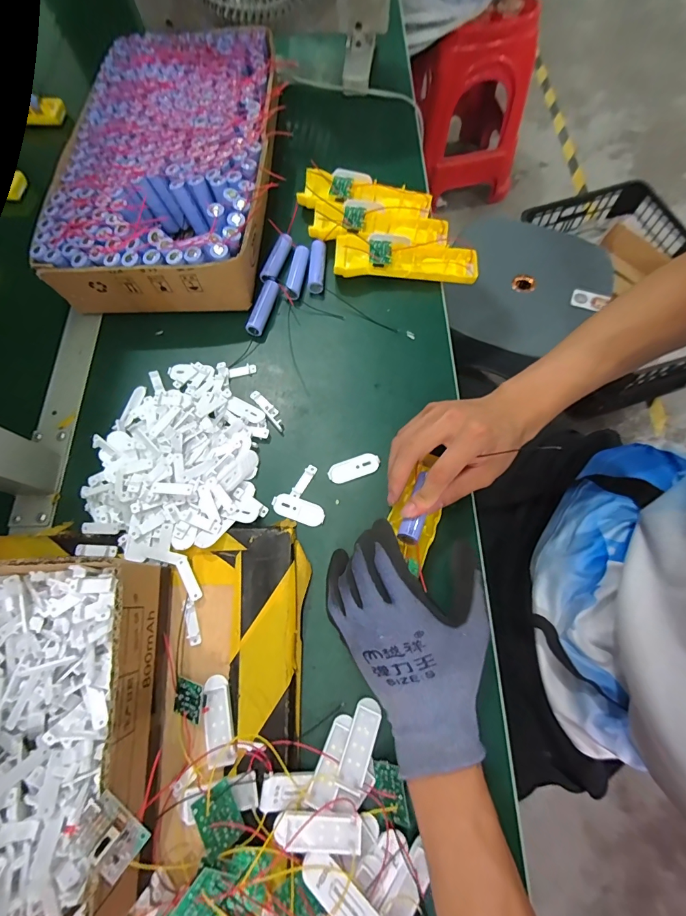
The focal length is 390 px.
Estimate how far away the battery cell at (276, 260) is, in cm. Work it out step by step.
Edge pixels: (287, 233), (263, 281)
Actual size ~ 6.3 cm
Size in pixels = sqrt((287 - 263)**2 + (281 - 233)**2) = 54 px
Depth = focal length * actual size / size in pixels = 390 * 6.3 / 54 = 45.5 cm
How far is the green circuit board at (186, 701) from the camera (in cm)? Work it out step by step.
Edge pixels: (191, 680), (186, 719)
Actual size ~ 2.9 cm
Size in pixels = sqrt((191 - 186)**2 + (719 - 680)**2) = 39 px
Depth = focal length * actual size / size in pixels = 390 * 2.9 / 39 = 29.0 cm
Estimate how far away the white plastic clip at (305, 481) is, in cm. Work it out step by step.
Edge pixels: (313, 466), (294, 496)
Actual size ~ 3.4 cm
Size in pixels = sqrt((313 - 294)**2 + (496 - 466)**2) = 36 px
Depth = focal length * actual size / size in pixels = 390 * 3.4 / 36 = 36.8 cm
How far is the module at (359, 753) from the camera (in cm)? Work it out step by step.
Edge pixels: (372, 698), (345, 791)
Actual size ~ 7.1 cm
Size in pixels = sqrt((372 - 345)**2 + (791 - 698)**2) = 97 px
Depth = focal length * actual size / size in pixels = 390 * 7.1 / 97 = 28.5 cm
